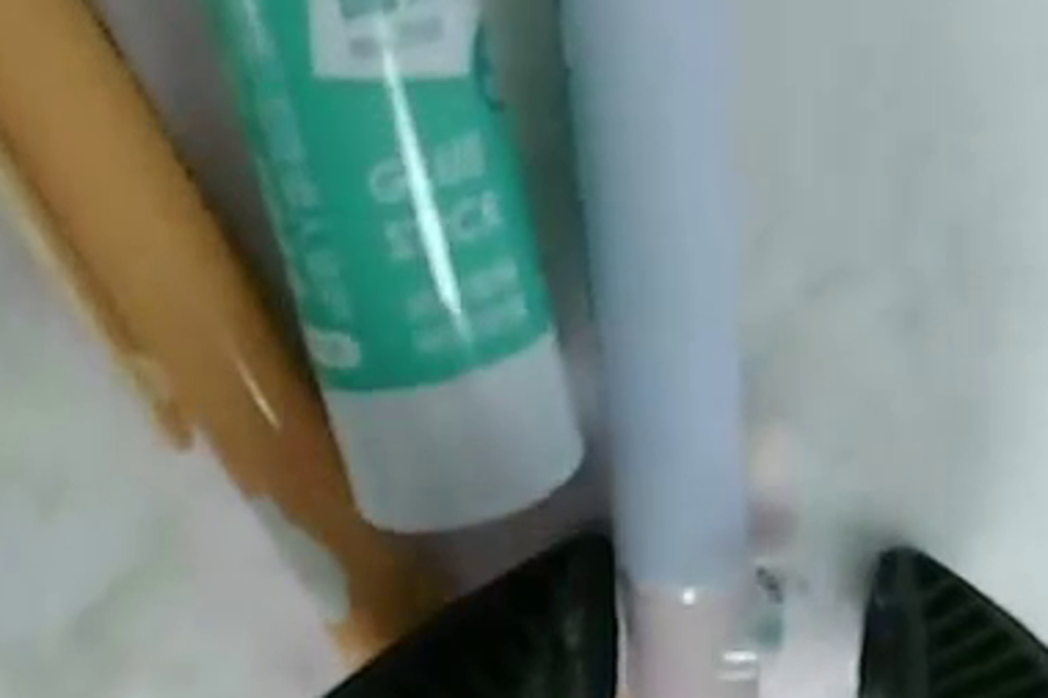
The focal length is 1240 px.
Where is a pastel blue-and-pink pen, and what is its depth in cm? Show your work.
Pixel: (660, 288)
Edges: (605, 402), (740, 389)
Size in the image = sqrt((740 - 605)**2 + (402 - 389)**2) = 136 px
Real size ~ 1.2 cm
Distance from the camera = focal length * real size / size in the image = 1240 * 1.2 / 136 = 10.9 cm
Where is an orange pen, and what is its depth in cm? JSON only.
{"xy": [114, 263], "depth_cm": 10.4}
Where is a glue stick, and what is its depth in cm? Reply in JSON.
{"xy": [376, 120], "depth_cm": 9.2}
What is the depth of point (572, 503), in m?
0.130
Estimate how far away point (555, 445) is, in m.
0.109
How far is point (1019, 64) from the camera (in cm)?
11.1
